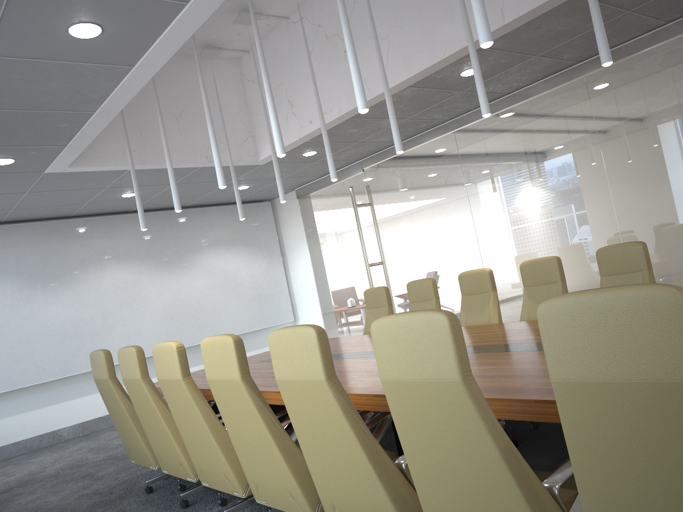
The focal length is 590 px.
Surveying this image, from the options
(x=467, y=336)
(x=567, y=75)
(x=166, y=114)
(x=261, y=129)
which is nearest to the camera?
(x=467, y=336)

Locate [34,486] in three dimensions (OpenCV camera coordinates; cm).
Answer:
(-347, 261, 669)

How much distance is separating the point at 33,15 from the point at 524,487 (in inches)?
144

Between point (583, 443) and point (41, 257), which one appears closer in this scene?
point (583, 443)

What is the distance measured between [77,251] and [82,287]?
59 centimetres

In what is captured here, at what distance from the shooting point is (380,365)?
7.88ft

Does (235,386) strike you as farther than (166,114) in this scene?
No

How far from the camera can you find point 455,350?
2.10m

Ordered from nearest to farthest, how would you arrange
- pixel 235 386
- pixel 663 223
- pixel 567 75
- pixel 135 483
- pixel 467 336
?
pixel 235 386 → pixel 467 336 → pixel 135 483 → pixel 663 223 → pixel 567 75

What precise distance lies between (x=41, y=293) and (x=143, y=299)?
5.24 feet

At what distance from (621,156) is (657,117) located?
545mm

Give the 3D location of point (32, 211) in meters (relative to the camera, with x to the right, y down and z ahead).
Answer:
(-4.56, -0.66, 8.72)

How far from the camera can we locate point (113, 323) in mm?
9780

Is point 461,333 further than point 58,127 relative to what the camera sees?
No

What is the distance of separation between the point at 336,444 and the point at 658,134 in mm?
5409

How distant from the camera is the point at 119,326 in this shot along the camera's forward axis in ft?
32.2

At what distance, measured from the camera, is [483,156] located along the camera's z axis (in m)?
8.14

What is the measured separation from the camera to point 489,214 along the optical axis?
8.17m

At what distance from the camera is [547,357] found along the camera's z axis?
1813mm

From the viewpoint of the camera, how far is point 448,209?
872 cm

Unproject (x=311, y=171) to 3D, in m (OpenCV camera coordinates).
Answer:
(-0.52, -1.44, 10.04)

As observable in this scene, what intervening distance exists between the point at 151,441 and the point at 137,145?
3.93m

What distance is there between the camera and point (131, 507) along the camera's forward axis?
5.20 m
